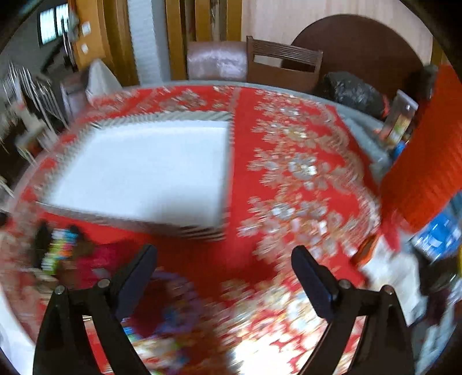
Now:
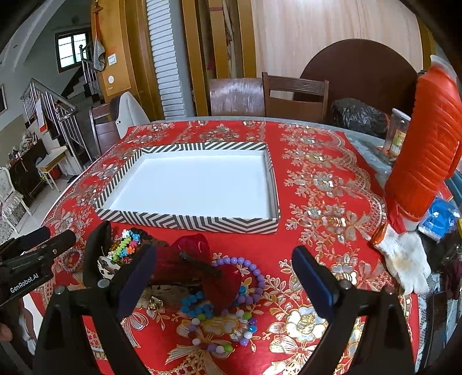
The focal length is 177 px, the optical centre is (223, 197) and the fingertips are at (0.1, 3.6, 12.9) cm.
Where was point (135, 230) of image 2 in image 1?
[74, 228]
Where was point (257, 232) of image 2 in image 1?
[198, 238]
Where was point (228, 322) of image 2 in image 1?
[158, 347]
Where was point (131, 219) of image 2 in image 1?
[68, 216]
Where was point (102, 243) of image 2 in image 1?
[40, 245]
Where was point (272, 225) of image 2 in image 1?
[213, 234]
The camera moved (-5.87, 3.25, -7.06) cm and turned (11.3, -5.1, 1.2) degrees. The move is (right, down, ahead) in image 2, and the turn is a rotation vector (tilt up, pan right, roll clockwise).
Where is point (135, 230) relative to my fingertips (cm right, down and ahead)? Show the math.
Match in image 1: (74, 228)
Lens distortion: too large to triangulate
Depth ≈ 26.3 cm
Right of the camera ≈ -14.5 cm
Down from the camera ≈ 5.4 cm
Offset = (right, down, depth) - fingertips = (-14.5, 5.4, 26.3) - (0.1, 3.6, 12.9) = (-14.6, 1.8, 13.4) cm
Is that point where the fingertips would close? no
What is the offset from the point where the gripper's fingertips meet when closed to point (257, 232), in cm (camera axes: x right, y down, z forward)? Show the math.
Match in image 1: (198, 238)
Lens distortion: small
With the camera's turn undone = (198, 238) rotated by (-11.3, 5.1, -1.2) degrees = (214, 277)
Parallax in y = 277 - 232 = 45 px
Pixels from centre = 277 - 197 = 80 px
Depth = (focal length × move down - pixels from centre × move ahead) / parallax = (177 × 3.25 - 80 × (-7.06)) / 45 = (575.25 - (-564.8)) / 45 = 1140.05 / 45 = 25.3 cm
Right of the camera ≈ 5.1 cm
Down from the camera ≈ 5.1 cm
Offset = (right, down, depth) - fingertips = (5.1, 5.1, 25.3) - (0.1, 3.6, 12.9) = (5.0, 1.5, 12.4) cm
Is that point where the fingertips would close? no
